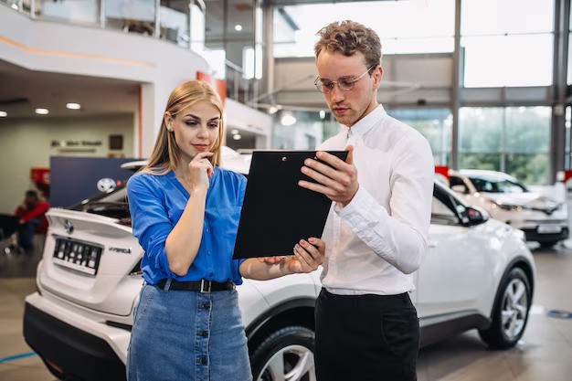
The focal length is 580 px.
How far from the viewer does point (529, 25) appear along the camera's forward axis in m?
18.7

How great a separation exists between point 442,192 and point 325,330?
253 cm

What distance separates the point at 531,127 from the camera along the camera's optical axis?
18766 millimetres

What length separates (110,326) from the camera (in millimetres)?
2678

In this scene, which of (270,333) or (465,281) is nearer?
(270,333)

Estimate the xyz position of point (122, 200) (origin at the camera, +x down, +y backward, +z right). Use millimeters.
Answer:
(55, -3139, -886)

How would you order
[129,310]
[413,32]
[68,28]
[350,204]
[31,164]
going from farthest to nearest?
[413,32] → [31,164] → [68,28] → [129,310] → [350,204]

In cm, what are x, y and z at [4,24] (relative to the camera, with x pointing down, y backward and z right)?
(-228, -792, -387)

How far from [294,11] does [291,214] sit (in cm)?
1970

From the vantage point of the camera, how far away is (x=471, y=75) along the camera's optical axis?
1888 cm

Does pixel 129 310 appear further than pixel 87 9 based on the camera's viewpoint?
No

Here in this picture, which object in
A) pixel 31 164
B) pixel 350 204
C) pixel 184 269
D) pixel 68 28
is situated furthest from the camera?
pixel 31 164

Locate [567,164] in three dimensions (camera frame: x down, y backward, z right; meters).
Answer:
(-0.80, -18.12, 8.84)

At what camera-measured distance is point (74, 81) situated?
10.1 meters

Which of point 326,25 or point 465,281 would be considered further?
point 465,281

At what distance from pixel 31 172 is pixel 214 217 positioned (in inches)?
624

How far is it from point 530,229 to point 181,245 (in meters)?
10.7

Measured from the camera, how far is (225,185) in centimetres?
188

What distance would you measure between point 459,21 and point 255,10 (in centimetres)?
668

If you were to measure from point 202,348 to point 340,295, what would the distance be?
0.46 metres

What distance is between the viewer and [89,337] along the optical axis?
8.78 feet

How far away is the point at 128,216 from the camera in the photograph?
294cm

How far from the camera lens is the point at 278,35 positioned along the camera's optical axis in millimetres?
20297
